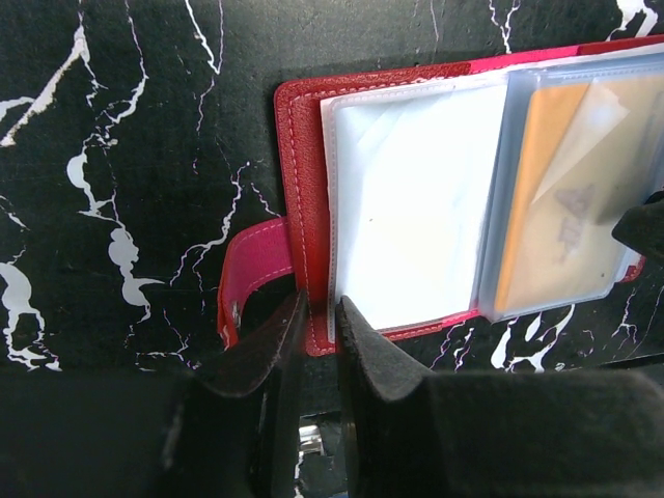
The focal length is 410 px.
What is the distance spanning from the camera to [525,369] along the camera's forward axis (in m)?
0.213

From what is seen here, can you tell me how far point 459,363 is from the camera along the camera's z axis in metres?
0.196

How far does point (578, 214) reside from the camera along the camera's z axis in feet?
0.482

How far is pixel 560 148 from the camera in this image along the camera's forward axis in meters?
0.131

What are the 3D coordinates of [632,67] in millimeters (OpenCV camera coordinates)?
(94, -56, 123)

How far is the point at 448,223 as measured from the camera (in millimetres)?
142

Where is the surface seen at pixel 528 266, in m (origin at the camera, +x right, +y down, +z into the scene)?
(0.078, 0.005, 0.154)

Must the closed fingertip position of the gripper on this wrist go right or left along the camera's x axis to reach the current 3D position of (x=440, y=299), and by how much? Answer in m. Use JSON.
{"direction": "right", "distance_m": 0.047}

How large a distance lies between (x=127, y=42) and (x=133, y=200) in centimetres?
4.2

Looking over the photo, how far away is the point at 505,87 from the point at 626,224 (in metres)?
0.069

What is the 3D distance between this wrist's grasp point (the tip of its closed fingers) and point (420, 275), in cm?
3.9

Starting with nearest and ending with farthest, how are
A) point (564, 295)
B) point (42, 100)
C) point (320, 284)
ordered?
point (42, 100)
point (320, 284)
point (564, 295)

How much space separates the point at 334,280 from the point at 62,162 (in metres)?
0.089

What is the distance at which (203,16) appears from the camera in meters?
0.102

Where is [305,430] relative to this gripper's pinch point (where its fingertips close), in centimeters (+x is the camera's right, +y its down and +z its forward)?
(-0.7, 6.6, 4.4)

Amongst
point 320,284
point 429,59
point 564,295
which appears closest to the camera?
point 429,59

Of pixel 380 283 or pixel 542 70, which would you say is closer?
pixel 542 70

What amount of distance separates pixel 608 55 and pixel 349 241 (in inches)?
3.97

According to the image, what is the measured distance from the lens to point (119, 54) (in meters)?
0.101

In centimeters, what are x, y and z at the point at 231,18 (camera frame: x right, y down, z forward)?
(-2.4, -6.0, 10.4)

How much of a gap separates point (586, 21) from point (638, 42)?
2.2 centimetres

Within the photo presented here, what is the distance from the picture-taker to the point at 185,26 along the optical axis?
10.2 cm

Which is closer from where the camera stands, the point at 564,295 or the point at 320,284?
the point at 320,284

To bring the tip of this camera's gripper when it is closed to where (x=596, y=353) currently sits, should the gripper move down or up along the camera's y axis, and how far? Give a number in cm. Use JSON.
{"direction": "down", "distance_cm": 3.8}

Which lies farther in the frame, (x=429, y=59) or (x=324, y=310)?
(x=324, y=310)

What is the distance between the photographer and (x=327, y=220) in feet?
0.433

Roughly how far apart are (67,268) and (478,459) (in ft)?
0.427
